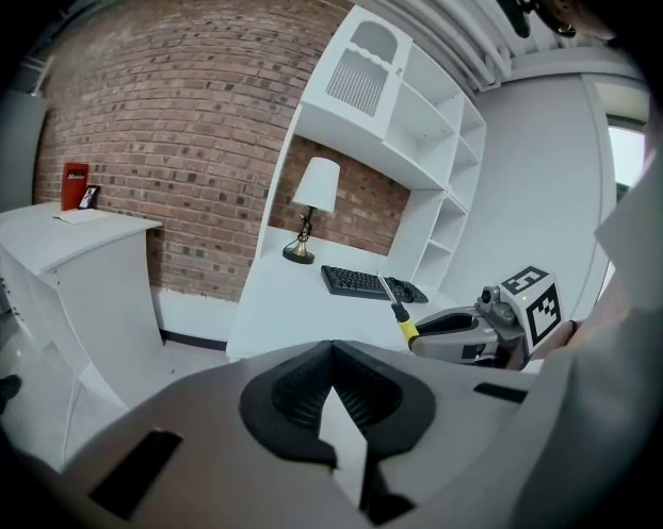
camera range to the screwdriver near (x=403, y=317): 0.18 metres
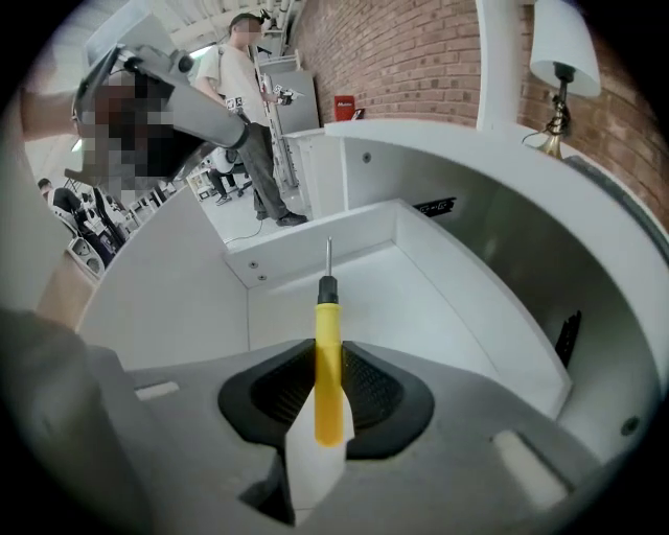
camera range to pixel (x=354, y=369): 0.09 metres
